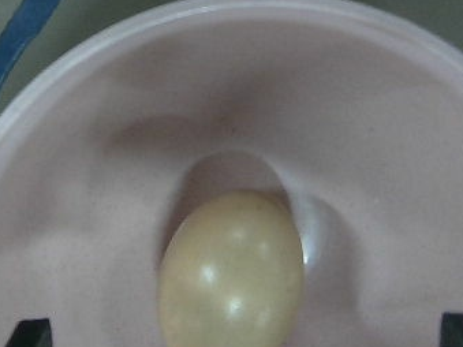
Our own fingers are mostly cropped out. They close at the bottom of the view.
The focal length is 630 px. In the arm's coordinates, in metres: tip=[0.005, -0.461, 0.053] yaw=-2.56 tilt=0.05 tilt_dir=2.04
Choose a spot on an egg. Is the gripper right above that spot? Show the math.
Egg: pixel (232, 264)
Spot straight below the gripper: (236, 298)
Error right in the image ≈ -0.001 m
Error up in the image ≈ 0.010 m
Image right, in the arm's axes = (cos(yaw), sin(yaw)) = (cos(-2.56), sin(-2.56)) = (-0.836, -0.549)
Image up, in the arm's axes = (-sin(yaw), cos(yaw)) = (0.549, -0.836)
Move = error right × image right + error up × image up = -0.001 × (-0.836, -0.549) + 0.010 × (0.549, -0.836) = (0.006, -0.008) m
Goal = tip + move = (0.005, -0.461) + (0.006, -0.008) = (0.011, -0.469) m
Distance to move = √(0.006² + (-0.008)²) = 0.010 m
Lined up (within 0.02 m)? 0.010 < 0.02, so yes
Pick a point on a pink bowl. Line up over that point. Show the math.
Pink bowl: pixel (424, 189)
Spot straight below the gripper: (236, 298)
Error right in the image ≈ 0.054 m
Error up in the image ≈ 0.030 m
Image right, in the arm's axes = (cos(yaw), sin(yaw)) = (cos(-2.56), sin(-2.56)) = (-0.836, -0.549)
Image up, in the arm's axes = (-sin(yaw), cos(yaw)) = (0.549, -0.836)
Move = error right × image right + error up × image up = 0.054 × (-0.836, -0.549) + 0.030 × (0.549, -0.836) = (-0.029, -0.055) m
Goal = tip + move = (0.005, -0.461) + (-0.029, -0.055) = (-0.024, -0.516) m
Distance to move = √((-0.029)² + (-0.055)²) = 0.062 m
Lined up before the move (within 0.02 m)? 0.062 ≥ 0.02, so no
